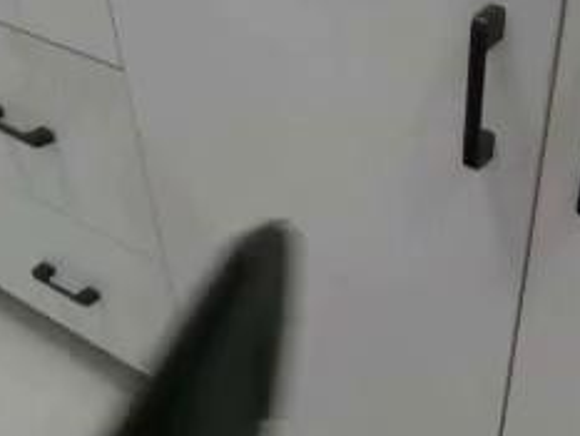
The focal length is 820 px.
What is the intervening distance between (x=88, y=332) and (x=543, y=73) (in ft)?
2.614

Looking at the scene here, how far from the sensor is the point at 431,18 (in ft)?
1.595

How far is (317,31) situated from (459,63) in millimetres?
110

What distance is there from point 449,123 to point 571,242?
0.361ft

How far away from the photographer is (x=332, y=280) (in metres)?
0.687

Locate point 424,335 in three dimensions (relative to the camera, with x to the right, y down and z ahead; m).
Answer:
(0.108, 0.095, 0.643)

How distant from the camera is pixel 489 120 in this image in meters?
0.494

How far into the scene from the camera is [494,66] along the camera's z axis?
0.471 metres

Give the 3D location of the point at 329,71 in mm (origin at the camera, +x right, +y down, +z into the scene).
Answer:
(28, -100, 564)

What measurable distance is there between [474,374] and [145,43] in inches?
14.84

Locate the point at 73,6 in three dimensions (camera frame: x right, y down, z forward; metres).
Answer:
(-0.180, -0.177, 0.730)

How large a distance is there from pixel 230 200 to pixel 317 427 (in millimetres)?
269

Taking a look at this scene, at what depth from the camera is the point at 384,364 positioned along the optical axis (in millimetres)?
700

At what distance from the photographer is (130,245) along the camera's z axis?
2.931 feet

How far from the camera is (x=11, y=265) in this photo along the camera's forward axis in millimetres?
1137

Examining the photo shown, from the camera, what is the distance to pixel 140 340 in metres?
1.003

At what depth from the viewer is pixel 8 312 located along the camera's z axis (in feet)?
4.239
